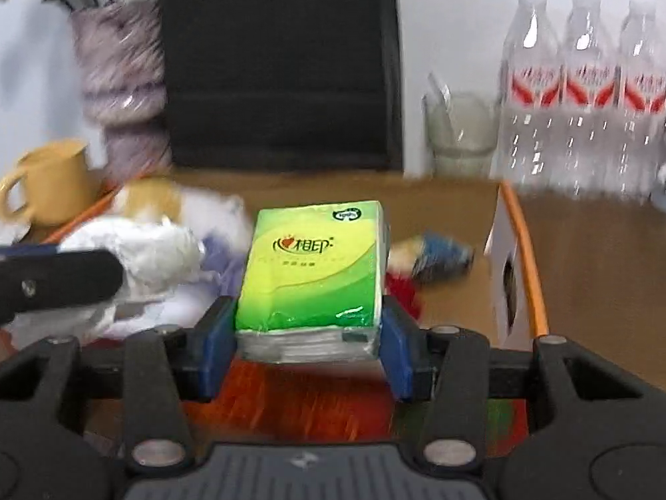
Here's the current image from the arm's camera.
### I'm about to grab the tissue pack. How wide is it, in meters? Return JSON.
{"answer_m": 0.042}

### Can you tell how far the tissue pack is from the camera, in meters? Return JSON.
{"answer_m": 0.140}

